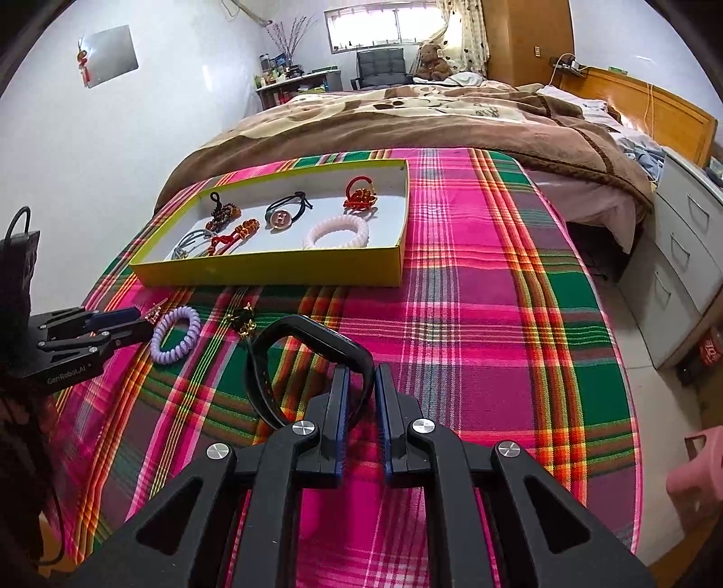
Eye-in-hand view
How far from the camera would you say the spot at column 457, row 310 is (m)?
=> around 0.161 metres
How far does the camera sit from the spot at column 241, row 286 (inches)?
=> around 8.2 inches
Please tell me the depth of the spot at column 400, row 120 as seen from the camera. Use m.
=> around 0.707 metres
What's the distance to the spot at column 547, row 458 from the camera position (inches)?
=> around 3.7 inches
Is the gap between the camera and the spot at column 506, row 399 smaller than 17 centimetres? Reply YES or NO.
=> YES
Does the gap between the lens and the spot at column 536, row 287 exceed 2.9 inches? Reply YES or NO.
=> YES
